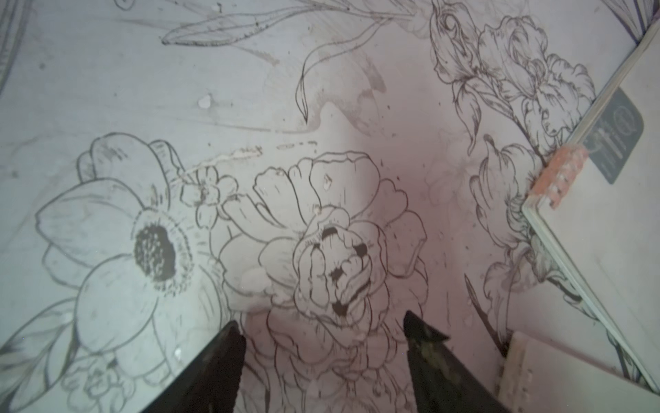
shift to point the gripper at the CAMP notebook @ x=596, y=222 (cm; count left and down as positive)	(-18, -1)
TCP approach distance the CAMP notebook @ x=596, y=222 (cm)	7
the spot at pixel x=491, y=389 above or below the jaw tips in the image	below
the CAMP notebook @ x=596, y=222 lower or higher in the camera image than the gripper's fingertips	higher
